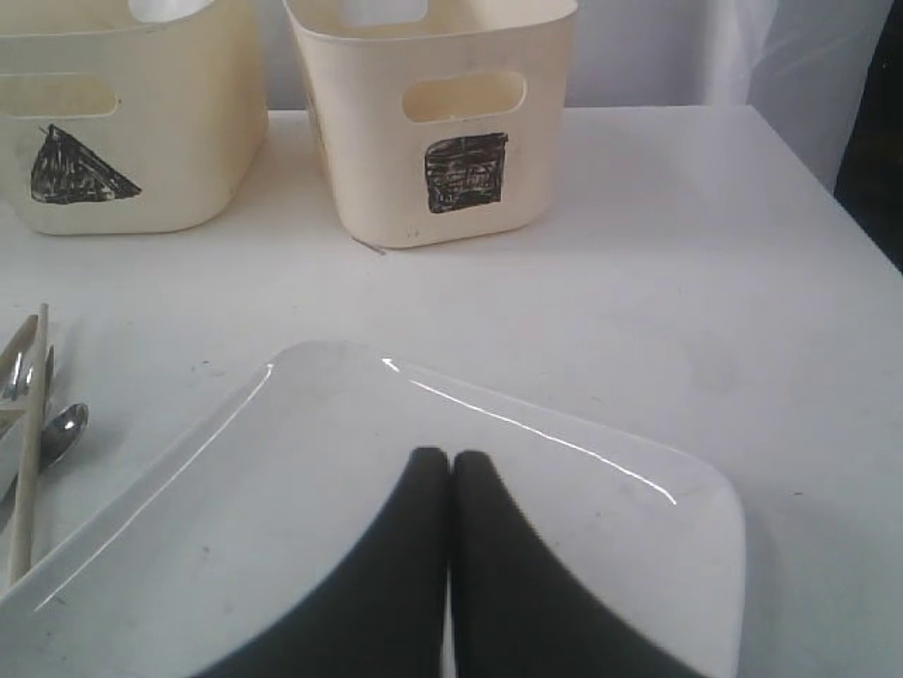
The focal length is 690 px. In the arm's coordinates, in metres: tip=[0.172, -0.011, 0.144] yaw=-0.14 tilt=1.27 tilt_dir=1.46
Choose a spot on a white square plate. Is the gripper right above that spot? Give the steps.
White square plate: at (282, 465)
Where the gripper would land: below the image
Offset right in the image: about -0.095 m
Offset up in the image: about 0.152 m
Image right, in the arm's axes = (cos(yaw), sin(yaw)) = (cos(-0.14), sin(-0.14)) = (0.990, -0.140)
Image up, in the arm's axes = (-sin(yaw), cos(yaw)) = (0.140, 0.990)
Move = offset right * image right + offset up * image up = -0.095 * (0.990, -0.140) + 0.152 * (0.140, 0.990) = (-0.073, 0.164) m
Target = tip + move = (0.172, -0.011) + (-0.073, 0.164) = (0.099, 0.153) m
Distance to move = sqrt((-0.073)^2 + 0.164^2) = 0.180 m
Lined up (within 0.02 m)? 0.180 >= 0.02, so no
